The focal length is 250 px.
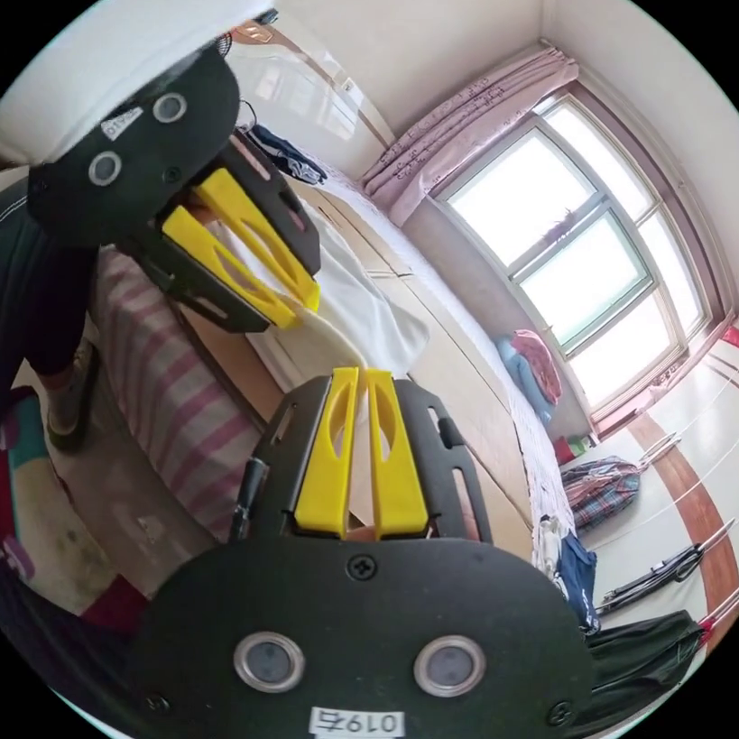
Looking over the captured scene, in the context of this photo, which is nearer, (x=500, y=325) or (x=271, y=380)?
(x=271, y=380)

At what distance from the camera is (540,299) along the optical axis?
9.306 ft

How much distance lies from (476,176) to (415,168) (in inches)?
35.78

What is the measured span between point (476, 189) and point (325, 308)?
11.726ft

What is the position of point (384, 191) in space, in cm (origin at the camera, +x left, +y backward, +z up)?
(-19.9, -264.9, 215.9)

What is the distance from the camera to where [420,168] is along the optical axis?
2417mm

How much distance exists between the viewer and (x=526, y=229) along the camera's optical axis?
8.649 feet

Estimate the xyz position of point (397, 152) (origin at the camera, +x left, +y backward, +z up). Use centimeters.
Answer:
(-35.3, -238.1, 259.0)

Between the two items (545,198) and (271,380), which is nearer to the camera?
(271,380)

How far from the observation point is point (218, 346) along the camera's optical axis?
0.919 ft

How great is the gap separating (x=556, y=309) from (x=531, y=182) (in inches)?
67.70

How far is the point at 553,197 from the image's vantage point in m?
2.340

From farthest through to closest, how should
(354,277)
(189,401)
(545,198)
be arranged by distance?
(545,198)
(354,277)
(189,401)

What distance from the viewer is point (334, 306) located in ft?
1.251

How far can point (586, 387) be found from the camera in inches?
114.66

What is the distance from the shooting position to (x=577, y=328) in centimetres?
276.5

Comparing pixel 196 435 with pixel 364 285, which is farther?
pixel 364 285

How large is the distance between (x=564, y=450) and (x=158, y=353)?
3.898m

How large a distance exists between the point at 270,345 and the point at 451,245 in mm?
3148

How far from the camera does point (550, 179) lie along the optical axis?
225.5cm

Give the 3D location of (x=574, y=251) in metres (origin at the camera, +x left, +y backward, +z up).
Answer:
(-2.697, -2.483, 1.548)

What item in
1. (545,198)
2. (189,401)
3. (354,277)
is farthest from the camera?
(545,198)

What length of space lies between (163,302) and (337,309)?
0.260 metres
